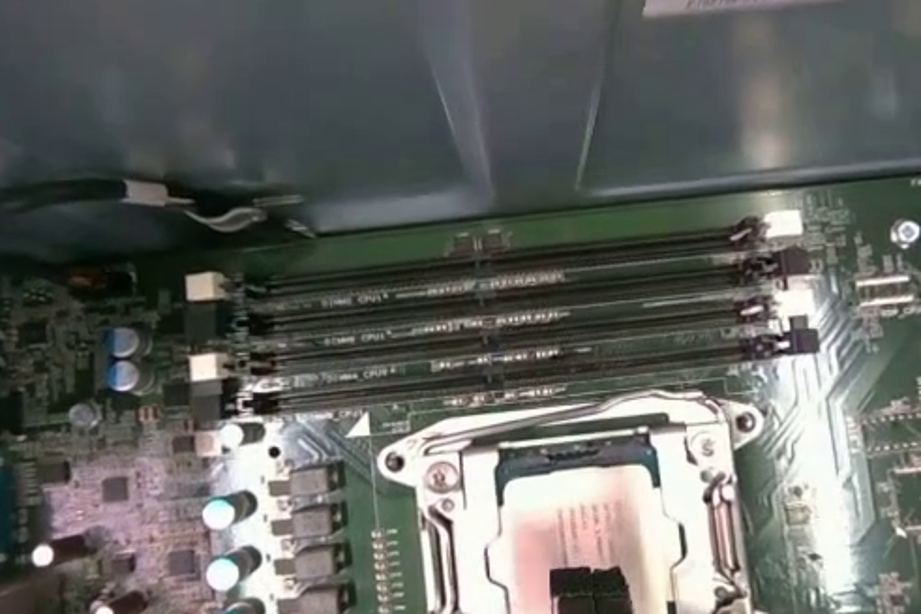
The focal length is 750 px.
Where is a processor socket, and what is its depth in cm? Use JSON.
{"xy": [621, 483], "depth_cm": 19.0}
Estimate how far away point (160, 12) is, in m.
0.096
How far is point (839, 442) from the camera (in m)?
0.200
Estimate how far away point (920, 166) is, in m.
0.205
